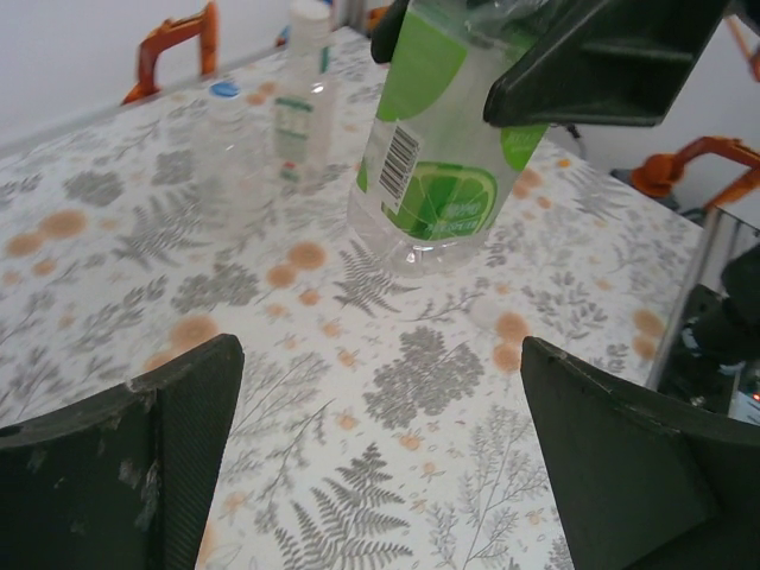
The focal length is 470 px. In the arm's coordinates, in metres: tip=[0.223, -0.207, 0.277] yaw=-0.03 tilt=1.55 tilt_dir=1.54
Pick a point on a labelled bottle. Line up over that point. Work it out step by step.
Labelled bottle: pixel (439, 171)
Spot straight below the gripper: (325, 527)
Error right in the picture ≈ 0.017 m
Error up in the picture ≈ 0.061 m
Picture right, in the arm's axes = (cos(yaw), sin(yaw)) = (cos(-0.03), sin(-0.03)) = (1.000, -0.030)
Picture up, in the arm's axes = (-sin(yaw), cos(yaw)) = (0.030, 1.000)
Move = error right × picture right + error up × picture up = 0.017 × (1.000, -0.030) + 0.061 × (0.030, 1.000) = (0.019, 0.060) m
Target = tip + move = (0.223, -0.207) + (0.019, 0.060) = (0.242, -0.147) m
Length of the move = √(0.019² + 0.060²) = 0.063 m
Lined up already (within 0.02 m)? 0.063 ≥ 0.02, so no
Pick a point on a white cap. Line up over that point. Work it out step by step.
White cap: pixel (312, 29)
Spot straight below the gripper: (325, 527)
Error right in the picture ≈ -0.057 m
Error up in the picture ≈ 0.375 m
Picture right, in the arm's axes = (cos(yaw), sin(yaw)) = (cos(-0.03), sin(-0.03)) = (1.000, -0.030)
Picture up, in the arm's axes = (-sin(yaw), cos(yaw)) = (0.030, 1.000)
Move = error right × picture right + error up × picture up = -0.057 × (1.000, -0.030) + 0.375 × (0.030, 1.000) = (-0.046, 0.377) m
Target = tip + move = (0.223, -0.207) + (-0.046, 0.377) = (0.177, 0.170) m
Length of the move = √((-0.046)² + 0.377²) = 0.380 m
Lined up already (within 0.02 m)? 0.380 ≥ 0.02, so no
